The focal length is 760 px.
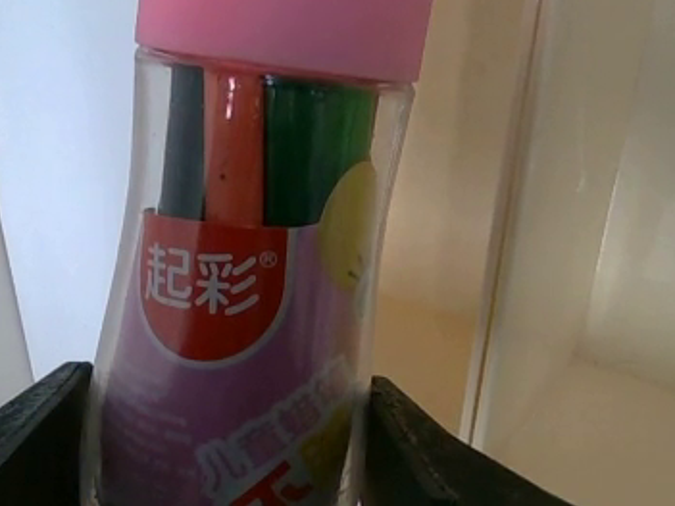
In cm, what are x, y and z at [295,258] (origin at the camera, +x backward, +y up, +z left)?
(-10.3, -0.1, 0.6)

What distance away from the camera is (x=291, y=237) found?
0.102m

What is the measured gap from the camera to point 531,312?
17.3 centimetres

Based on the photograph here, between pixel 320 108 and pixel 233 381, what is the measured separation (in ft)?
0.127

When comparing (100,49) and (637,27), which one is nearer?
(637,27)

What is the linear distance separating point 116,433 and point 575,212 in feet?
0.392

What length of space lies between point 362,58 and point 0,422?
0.239 feet

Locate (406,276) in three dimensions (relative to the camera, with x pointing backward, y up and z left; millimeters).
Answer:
(-252, -8, -22)

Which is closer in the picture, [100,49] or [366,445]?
[366,445]

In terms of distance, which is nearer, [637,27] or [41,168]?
[637,27]

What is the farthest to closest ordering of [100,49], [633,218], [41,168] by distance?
[41,168] > [100,49] > [633,218]

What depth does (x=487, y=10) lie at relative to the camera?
0.210 m

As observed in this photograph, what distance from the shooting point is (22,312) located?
418mm

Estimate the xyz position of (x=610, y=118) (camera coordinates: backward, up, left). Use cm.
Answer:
(-18.5, 3.1, -6.3)

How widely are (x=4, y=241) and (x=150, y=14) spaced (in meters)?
0.349

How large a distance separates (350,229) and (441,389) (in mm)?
119

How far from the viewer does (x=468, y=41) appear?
215 millimetres

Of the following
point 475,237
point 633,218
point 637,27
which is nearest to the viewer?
point 637,27

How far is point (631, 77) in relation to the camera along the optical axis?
0.191 meters

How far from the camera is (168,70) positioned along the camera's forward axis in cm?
9.8

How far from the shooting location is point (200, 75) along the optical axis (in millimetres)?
96

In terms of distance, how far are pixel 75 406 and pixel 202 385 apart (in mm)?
35

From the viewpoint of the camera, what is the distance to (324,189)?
10.2 cm
